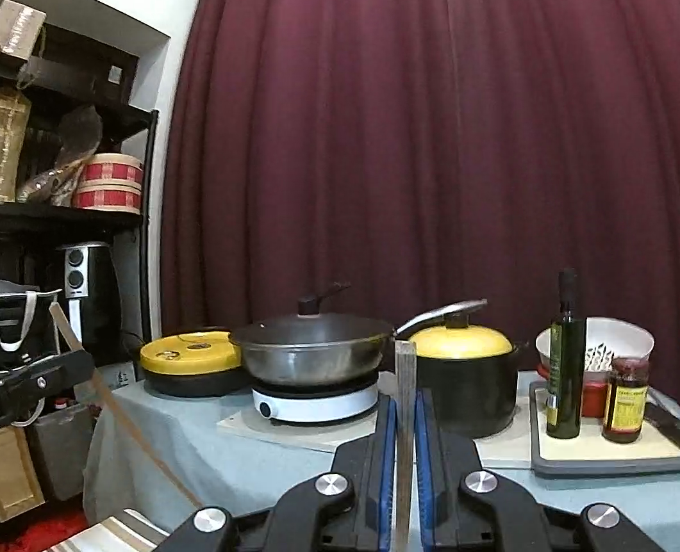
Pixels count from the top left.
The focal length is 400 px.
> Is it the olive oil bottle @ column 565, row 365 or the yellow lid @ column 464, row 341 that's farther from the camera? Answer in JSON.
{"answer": "yellow lid"}
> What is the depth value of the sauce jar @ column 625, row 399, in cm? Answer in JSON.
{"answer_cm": 44.1}
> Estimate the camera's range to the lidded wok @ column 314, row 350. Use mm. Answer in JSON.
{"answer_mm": 648}
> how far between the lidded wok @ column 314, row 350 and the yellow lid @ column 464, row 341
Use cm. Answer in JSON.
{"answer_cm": 24.7}
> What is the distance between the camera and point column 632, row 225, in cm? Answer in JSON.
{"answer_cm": 73.5}
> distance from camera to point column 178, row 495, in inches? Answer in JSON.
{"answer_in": 25.3}
